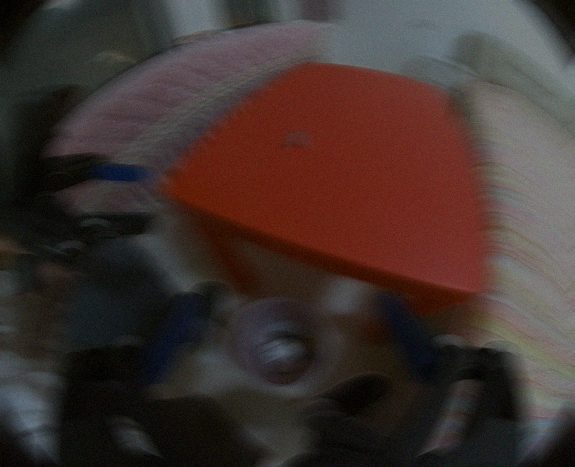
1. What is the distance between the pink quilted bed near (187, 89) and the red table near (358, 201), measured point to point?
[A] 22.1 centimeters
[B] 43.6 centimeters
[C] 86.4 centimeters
B
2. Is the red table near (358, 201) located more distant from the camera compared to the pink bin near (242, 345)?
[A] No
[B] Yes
A
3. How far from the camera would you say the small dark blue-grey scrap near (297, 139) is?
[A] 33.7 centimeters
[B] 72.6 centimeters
A
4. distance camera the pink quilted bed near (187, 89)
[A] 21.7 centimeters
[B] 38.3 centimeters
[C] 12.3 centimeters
B
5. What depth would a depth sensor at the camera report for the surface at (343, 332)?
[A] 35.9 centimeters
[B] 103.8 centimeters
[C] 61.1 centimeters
C
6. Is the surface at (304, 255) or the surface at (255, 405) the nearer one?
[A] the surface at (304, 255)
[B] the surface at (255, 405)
A
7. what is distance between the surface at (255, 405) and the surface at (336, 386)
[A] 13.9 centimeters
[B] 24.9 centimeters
B
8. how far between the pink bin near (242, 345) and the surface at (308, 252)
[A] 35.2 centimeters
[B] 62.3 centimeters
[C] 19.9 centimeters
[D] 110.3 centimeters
A
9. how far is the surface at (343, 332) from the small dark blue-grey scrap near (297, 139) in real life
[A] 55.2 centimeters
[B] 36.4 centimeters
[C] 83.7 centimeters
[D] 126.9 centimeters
A
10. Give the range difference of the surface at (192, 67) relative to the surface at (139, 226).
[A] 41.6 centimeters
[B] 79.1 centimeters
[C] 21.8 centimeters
C
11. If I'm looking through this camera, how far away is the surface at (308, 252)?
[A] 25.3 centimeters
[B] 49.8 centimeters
A
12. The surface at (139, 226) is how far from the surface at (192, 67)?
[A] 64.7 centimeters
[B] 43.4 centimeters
B
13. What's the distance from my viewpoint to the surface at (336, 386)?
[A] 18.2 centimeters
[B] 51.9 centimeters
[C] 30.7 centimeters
B
